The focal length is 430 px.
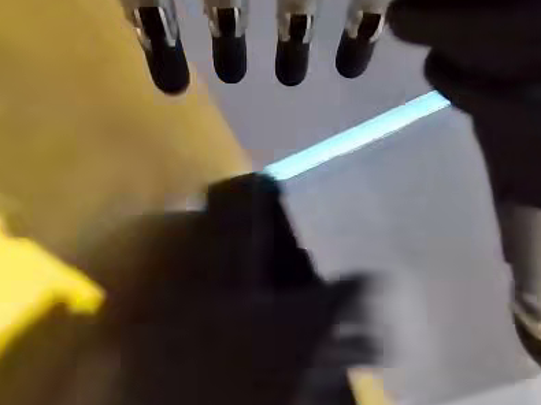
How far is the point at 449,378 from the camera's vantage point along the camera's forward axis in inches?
38.84

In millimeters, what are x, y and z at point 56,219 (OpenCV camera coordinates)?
(-72, 6, 144)

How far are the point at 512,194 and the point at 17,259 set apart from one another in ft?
0.39

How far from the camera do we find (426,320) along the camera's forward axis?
2.854ft

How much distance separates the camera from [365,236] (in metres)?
0.74

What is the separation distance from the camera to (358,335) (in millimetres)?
130

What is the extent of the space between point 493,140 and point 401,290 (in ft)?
2.57

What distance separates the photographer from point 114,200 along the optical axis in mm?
169

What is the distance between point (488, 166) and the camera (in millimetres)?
94

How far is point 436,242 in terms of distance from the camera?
2.456ft

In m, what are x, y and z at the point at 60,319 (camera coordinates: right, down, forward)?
(-0.053, 0.029, 0.107)

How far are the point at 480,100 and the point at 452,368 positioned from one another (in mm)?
1030

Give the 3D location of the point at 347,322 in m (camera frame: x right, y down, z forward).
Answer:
(0.022, 0.034, 0.123)

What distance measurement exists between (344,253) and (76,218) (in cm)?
64.8

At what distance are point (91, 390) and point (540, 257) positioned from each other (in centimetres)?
10.0

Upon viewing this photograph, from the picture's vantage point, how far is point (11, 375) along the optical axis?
0.09 metres

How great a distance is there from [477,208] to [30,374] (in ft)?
2.39

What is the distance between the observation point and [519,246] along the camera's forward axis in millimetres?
103
